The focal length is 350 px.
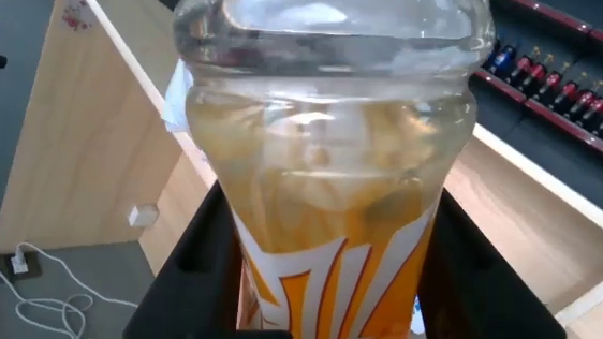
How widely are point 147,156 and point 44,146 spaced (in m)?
0.292

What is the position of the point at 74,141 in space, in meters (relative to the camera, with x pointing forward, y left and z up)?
(1.025, 0.669, 0.084)

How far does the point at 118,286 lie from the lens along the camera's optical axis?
1.216 meters

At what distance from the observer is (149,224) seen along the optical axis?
1358mm

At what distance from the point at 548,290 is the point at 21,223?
139.5cm

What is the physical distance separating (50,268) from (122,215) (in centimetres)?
27.8

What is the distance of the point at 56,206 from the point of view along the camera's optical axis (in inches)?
44.13

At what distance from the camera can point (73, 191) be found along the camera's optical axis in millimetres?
1121

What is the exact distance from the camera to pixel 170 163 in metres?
1.264

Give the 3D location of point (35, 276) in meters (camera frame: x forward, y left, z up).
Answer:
(1.114, 0.863, -0.347)

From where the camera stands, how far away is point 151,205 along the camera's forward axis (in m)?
1.338

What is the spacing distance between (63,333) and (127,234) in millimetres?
420

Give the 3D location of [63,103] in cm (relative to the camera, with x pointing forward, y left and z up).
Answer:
(94.8, 64.8, 18.0)

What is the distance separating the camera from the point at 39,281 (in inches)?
43.58

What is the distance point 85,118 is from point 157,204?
449 millimetres

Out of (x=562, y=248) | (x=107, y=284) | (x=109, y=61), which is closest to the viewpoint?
(x=562, y=248)

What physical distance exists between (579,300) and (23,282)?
1416mm

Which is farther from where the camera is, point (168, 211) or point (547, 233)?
point (168, 211)

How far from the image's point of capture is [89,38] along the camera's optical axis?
0.885 metres

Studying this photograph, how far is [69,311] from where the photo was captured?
42.16 inches

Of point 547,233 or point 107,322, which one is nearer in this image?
point 547,233

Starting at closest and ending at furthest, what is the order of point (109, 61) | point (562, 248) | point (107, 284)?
point (562, 248)
point (109, 61)
point (107, 284)
